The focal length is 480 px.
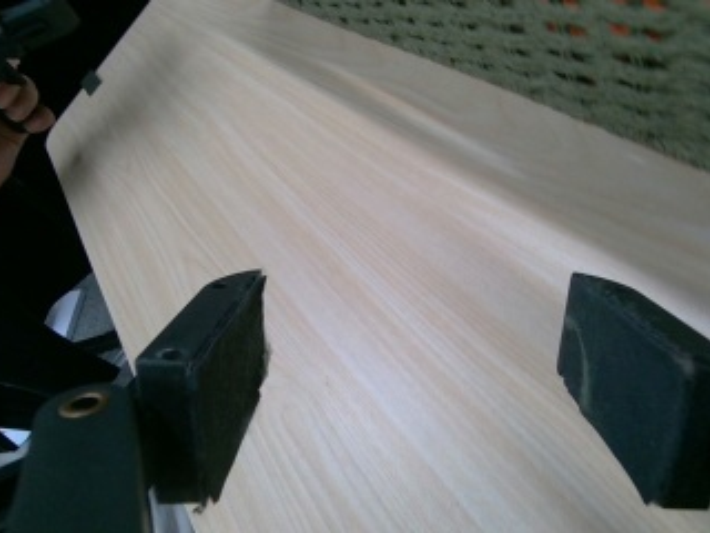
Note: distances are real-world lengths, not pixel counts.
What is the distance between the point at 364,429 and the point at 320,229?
106 millimetres

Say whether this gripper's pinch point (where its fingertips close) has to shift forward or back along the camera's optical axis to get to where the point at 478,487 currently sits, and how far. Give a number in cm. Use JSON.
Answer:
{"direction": "forward", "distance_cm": 5.3}

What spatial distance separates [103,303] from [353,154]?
170.9 centimetres

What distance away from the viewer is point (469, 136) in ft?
0.734

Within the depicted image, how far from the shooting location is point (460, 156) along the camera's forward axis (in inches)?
8.74

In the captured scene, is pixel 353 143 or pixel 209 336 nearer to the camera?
pixel 209 336

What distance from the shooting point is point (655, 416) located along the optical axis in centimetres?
7.1

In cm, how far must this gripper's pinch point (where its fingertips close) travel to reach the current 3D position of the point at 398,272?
10.5

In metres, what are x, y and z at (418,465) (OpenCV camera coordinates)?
(0.024, 0.074, 0.179)

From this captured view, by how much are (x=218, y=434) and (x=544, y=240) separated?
0.149m

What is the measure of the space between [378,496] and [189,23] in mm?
450

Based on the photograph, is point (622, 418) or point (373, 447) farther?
point (373, 447)

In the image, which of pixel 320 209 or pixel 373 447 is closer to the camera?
pixel 373 447

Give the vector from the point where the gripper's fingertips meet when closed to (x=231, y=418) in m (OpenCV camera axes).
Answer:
(-0.032, 0.019, -0.031)

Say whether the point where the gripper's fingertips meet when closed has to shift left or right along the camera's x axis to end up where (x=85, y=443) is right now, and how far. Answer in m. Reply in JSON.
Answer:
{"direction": "left", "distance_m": 0.044}

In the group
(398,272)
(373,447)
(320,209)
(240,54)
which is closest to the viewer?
(373,447)

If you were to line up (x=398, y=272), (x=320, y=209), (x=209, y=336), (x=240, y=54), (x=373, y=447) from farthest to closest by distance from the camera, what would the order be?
(x=240, y=54) → (x=320, y=209) → (x=398, y=272) → (x=373, y=447) → (x=209, y=336)

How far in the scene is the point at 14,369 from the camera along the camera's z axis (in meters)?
0.509

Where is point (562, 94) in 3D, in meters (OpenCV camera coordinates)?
(0.082, -0.068, 0.187)

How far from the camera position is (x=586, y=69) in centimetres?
16.4

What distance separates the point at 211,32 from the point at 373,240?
0.303 meters

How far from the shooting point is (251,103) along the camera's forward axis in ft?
1.116

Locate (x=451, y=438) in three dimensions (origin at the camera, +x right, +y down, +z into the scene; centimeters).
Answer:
(3.5, 6.3, 17.6)

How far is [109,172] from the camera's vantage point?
0.427m

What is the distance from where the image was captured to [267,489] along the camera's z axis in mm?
212

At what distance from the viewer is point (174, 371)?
0.066 meters

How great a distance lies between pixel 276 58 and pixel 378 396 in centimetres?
25.7
